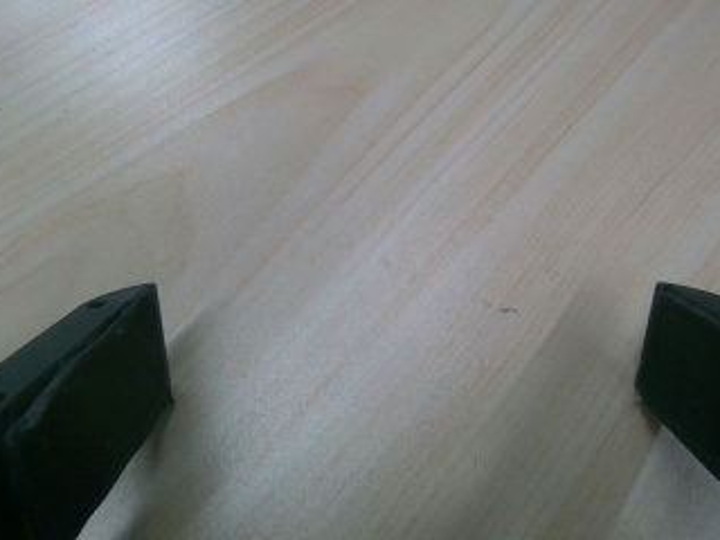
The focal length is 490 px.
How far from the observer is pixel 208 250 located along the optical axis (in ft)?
0.372

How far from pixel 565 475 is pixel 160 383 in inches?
3.05

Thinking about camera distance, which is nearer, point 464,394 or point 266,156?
point 464,394

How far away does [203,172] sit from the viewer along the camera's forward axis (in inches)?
4.85

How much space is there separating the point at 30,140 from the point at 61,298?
49 millimetres

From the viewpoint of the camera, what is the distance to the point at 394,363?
10.3 cm

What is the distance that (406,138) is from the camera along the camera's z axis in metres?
0.130

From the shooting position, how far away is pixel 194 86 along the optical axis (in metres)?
0.136

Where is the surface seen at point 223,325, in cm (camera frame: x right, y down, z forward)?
(-3.0, 1.2, 10.6)

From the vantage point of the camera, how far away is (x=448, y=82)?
0.139m

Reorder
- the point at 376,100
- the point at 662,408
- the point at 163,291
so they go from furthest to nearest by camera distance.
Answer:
1. the point at 376,100
2. the point at 163,291
3. the point at 662,408

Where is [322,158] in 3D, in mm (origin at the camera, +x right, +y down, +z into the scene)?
(-10, -29, 126)

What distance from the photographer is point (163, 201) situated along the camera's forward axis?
0.119 metres

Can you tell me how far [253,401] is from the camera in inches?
3.89

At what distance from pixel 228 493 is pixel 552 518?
0.061 m

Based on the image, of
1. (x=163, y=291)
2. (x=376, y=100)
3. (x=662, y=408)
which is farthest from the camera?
(x=376, y=100)

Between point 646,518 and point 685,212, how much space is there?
2.87 inches

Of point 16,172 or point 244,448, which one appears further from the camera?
point 16,172

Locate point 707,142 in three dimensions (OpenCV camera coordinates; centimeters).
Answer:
(9.3, -3.4, 13.1)

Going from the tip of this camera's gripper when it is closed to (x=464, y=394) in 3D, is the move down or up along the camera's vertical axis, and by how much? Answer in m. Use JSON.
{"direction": "down", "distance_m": 0.018}

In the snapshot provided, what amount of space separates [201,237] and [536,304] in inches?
3.10

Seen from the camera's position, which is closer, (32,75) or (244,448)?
(244,448)

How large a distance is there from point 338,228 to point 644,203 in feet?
0.251

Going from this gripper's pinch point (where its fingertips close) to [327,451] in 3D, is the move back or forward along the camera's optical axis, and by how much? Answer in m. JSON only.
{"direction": "back", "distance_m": 0.019}

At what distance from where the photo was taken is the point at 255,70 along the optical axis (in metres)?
0.140

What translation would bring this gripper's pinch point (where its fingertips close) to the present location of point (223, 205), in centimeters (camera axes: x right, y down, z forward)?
(-4.1, -2.3, 0.5)

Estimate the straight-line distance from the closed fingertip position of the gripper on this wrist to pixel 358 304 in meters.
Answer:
0.010
